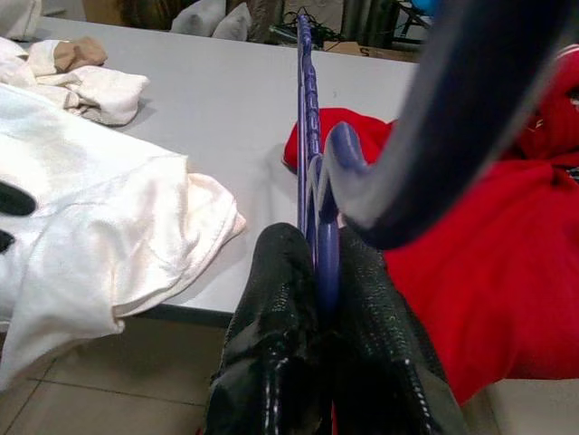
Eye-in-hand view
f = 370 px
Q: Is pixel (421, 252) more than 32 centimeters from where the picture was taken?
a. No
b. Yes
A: a.
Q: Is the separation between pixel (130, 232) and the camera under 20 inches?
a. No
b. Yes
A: b.
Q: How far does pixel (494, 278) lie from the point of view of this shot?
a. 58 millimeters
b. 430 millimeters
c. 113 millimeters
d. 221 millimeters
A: d.
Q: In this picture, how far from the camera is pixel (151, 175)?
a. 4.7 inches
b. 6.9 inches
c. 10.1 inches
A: c.
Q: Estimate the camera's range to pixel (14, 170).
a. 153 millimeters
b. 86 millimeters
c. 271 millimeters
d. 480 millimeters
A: c.
